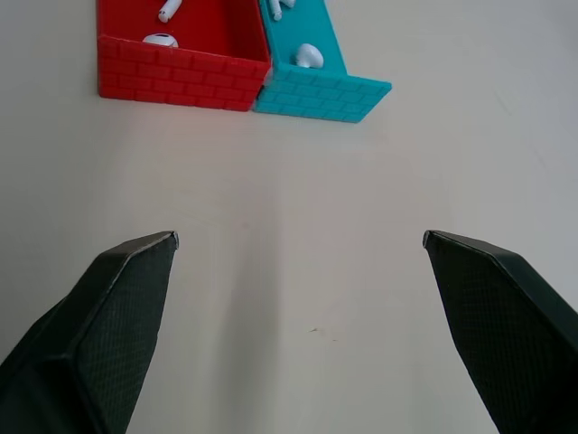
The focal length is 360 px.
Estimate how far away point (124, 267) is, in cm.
6.9
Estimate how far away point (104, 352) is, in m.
0.060
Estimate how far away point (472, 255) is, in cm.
7.9
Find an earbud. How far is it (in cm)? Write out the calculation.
Pixel: (310, 58)
Edge pixels: (296, 54), (322, 56)
Apparent span = √((322 - 296)² + (56 - 54)²) = 26 px
Actual span ≈ 1.8 cm
Depth = focal length · actual span / apparent span = 360 · 1.8 / 26 = 24.9 cm
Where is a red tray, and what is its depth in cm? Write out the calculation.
Pixel: (218, 68)
Edge pixels: (97, 55), (269, 55)
Apparent span = 269 - 97 = 172 px
Actual span ≈ 8.4 cm
Depth = focal length · actual span / apparent span = 360 · 8.4 / 172 = 17.6 cm
